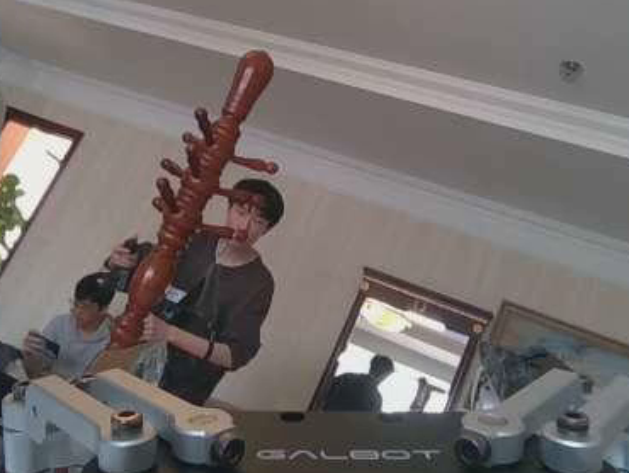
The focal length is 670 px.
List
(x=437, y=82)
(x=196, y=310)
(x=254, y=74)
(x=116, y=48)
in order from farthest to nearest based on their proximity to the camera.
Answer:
1. (x=116, y=48)
2. (x=437, y=82)
3. (x=196, y=310)
4. (x=254, y=74)

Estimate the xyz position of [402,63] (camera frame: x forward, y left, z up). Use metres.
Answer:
(3.092, -0.408, 0.808)

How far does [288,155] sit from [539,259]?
5.449 ft

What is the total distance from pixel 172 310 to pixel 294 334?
5.225 feet

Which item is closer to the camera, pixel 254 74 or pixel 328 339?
pixel 254 74

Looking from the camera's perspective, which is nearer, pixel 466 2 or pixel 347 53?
pixel 466 2

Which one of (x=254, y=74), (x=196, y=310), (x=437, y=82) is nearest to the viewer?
(x=254, y=74)

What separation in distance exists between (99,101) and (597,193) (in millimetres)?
3495

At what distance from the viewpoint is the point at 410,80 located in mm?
3092

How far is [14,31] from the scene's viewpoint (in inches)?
183.20

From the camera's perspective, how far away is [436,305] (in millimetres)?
3705

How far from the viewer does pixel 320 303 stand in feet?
12.750

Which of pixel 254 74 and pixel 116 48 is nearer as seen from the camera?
pixel 254 74

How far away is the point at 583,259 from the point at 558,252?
133 millimetres

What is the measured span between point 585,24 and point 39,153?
4.023 meters

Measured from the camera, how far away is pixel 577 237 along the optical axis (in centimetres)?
369.1

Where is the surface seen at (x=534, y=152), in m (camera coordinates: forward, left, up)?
(3.078, -1.011, 0.389)

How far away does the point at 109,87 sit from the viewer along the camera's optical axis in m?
4.882

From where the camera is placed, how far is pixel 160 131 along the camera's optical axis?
15.226 ft

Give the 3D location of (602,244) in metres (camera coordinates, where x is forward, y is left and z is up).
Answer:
(3.644, -1.553, -0.038)

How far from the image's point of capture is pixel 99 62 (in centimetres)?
449.4

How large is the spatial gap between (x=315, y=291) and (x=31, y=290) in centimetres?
198.8

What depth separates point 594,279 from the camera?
360.0 cm
